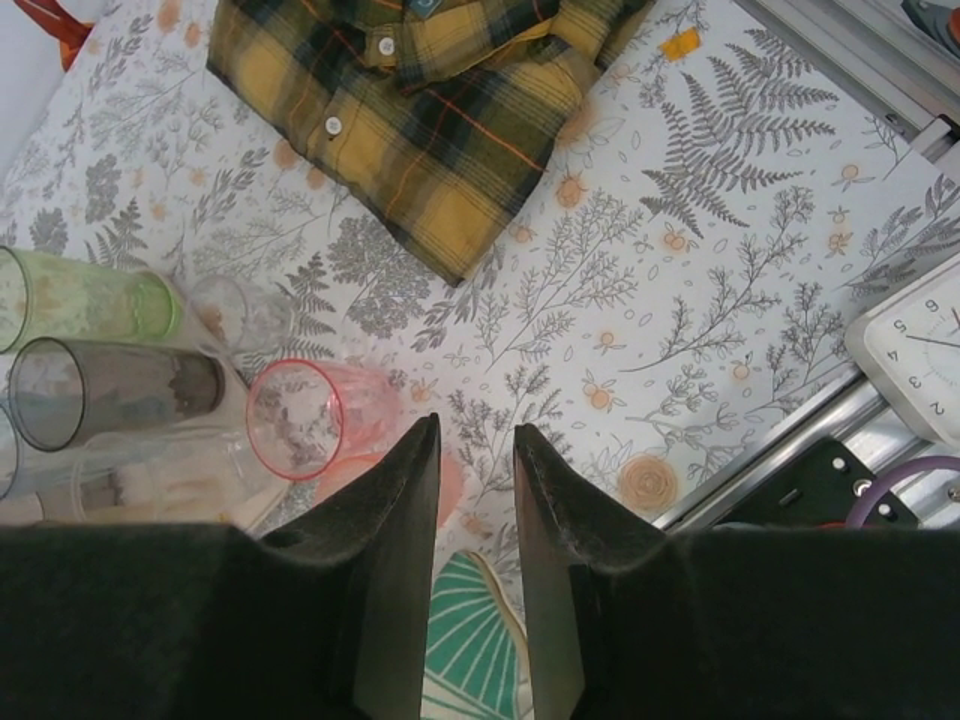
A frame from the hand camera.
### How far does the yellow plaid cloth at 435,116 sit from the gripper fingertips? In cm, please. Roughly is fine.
About 33 cm from the yellow plaid cloth at 435,116.

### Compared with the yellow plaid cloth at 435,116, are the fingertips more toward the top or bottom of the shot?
The fingertips are closer to the bottom edge than the yellow plaid cloth at 435,116.

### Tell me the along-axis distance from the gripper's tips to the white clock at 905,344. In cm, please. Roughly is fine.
I'd say 13 cm.

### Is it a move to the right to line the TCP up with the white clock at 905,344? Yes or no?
yes

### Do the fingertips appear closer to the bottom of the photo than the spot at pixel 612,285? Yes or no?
Yes.

